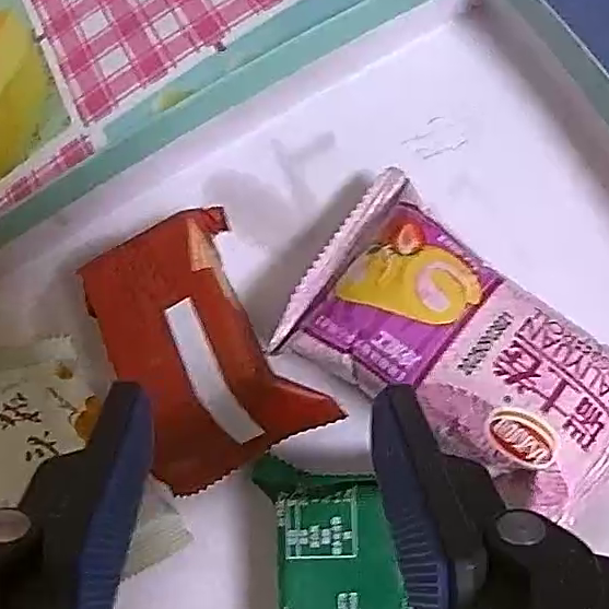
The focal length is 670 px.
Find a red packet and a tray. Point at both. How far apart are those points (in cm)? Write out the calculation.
Red packet: at (161, 299), depth ≈ 19.3 cm
Tray: at (452, 77), depth ≈ 22.0 cm
Difference across the image ≈ 11.9 cm
Depth difference = 22.0 − 19.3 = 2.7 cm
Distance = √(difference across the image² + depth difference²) = √(11.9² + 2.7²) = 12.2 cm
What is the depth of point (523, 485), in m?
0.14
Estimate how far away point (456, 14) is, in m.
0.22
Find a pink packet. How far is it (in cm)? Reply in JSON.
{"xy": [518, 391], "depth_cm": 14.6}
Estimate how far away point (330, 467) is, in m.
0.19
